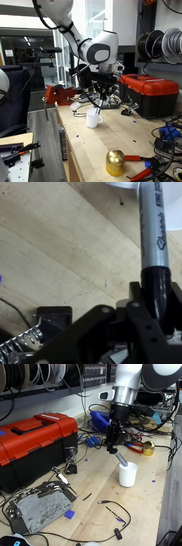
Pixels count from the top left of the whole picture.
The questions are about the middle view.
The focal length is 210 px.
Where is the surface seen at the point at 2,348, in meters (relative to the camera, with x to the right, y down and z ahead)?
(-0.114, 0.098, 0.289)

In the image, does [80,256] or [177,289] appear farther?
[80,256]

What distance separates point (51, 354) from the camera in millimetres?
89

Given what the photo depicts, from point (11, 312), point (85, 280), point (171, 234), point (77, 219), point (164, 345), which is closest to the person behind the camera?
point (164, 345)

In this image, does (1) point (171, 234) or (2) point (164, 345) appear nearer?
(2) point (164, 345)

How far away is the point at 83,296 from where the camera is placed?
1.127 ft

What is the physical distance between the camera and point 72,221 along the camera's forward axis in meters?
0.275

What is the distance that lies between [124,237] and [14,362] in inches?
8.31

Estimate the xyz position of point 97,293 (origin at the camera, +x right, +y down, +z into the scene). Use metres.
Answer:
(0.011, 0.033, 0.343)

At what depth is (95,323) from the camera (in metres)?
0.107

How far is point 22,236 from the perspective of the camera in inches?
11.06

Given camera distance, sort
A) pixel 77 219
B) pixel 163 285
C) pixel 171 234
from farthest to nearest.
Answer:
pixel 171 234 > pixel 77 219 > pixel 163 285

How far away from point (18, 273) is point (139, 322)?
0.809ft

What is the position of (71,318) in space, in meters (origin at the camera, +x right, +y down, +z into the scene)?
(-0.031, 0.076, 0.353)

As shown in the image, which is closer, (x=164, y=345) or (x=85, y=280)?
(x=164, y=345)

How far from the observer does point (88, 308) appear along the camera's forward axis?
358 millimetres

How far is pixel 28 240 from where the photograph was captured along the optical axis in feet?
0.936

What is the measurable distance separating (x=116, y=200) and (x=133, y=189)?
0.025m

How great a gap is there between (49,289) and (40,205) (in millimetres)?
125

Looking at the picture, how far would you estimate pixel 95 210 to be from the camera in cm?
26.8

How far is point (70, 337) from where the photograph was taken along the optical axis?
0.322 ft

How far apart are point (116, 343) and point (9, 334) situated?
29.8cm

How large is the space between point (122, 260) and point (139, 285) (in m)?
0.160
